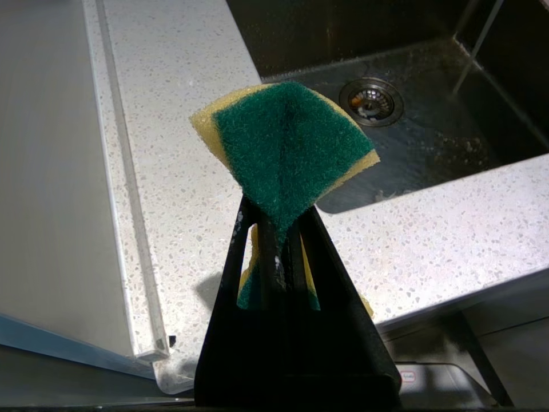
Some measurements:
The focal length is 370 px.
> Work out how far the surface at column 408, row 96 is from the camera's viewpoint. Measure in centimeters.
Depth: 70 centimeters.
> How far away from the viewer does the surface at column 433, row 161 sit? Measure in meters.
Roughly 0.64 meters.
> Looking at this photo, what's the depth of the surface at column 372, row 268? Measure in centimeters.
The depth is 30 centimeters.
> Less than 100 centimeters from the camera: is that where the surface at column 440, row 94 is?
Yes.
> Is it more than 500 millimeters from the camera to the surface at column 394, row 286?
No.
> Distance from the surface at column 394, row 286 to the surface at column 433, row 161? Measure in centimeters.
approx 40 centimeters
